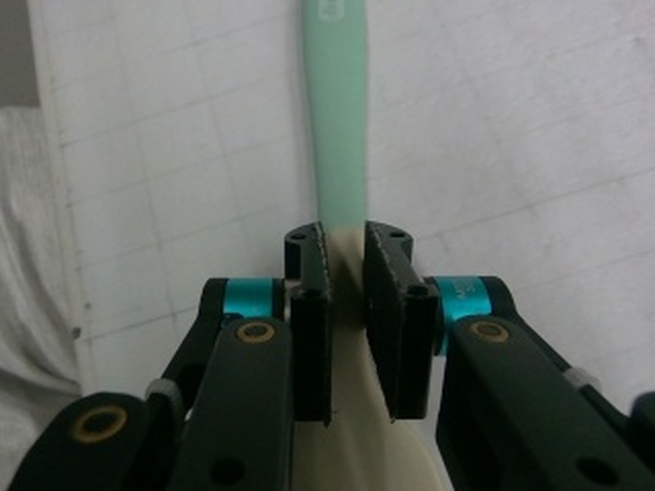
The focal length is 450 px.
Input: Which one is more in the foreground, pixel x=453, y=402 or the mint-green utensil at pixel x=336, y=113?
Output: Pixel x=453, y=402
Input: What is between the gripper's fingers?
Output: A kitchen utensil like a spatula or spoon, with a green handle and a cream head, is between the fingers.
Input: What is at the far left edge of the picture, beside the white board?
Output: It is a wrinkled, pale grey or white cloth.
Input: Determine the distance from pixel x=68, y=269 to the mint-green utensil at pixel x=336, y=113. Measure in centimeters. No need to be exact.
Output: Approx. 9 cm
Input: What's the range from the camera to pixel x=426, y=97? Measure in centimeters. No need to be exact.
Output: Approx. 13 cm
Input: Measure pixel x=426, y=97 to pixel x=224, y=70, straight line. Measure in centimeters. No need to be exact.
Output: Approx. 6 cm
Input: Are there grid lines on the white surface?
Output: Yes, faint grid lines run across the white surface.
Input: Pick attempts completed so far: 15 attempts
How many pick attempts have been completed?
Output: 15 attempts
